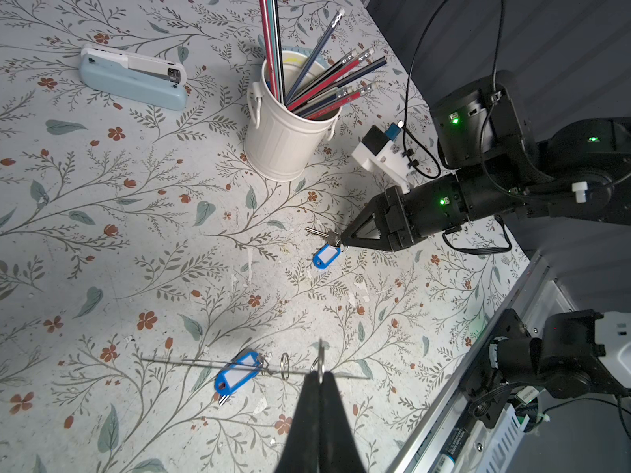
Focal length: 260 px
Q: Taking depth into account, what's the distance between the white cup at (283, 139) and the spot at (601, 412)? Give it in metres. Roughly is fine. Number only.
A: 0.74
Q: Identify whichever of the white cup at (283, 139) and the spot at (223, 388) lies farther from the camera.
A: white cup at (283, 139)
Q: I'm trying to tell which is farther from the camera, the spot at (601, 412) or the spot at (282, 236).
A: spot at (601, 412)
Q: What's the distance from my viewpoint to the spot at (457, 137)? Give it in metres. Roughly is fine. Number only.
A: 0.25
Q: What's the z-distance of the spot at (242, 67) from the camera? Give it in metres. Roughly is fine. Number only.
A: 0.42
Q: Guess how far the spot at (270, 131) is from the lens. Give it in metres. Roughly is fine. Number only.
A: 0.30
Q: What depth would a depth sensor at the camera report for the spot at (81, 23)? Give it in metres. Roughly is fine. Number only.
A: 0.33
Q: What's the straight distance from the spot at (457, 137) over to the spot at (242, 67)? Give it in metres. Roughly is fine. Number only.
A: 0.34
